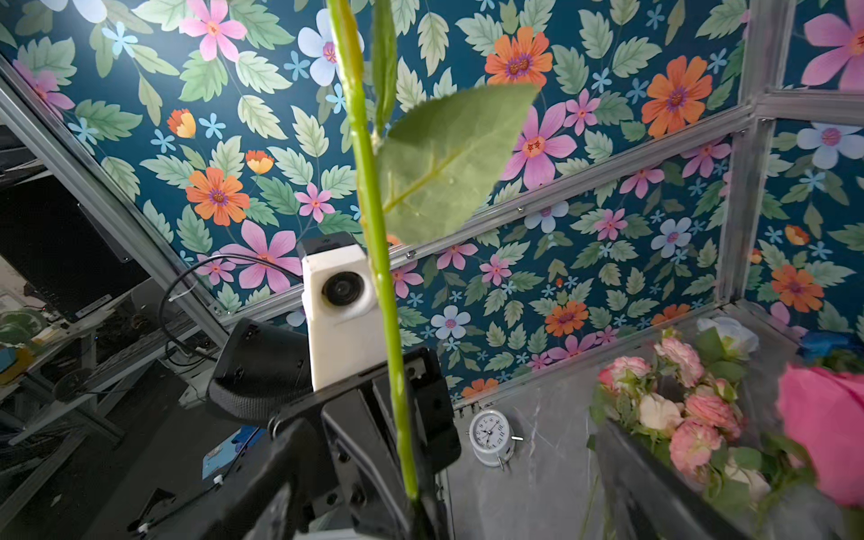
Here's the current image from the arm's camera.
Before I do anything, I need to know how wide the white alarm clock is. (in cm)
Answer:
Approximately 8.1 centimeters.
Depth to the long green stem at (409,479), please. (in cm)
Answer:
Approximately 11.5 centimeters.
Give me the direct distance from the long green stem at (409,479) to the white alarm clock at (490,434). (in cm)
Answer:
Approximately 53.9 centimeters.
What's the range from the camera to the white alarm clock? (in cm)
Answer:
Approximately 58.9 centimeters.
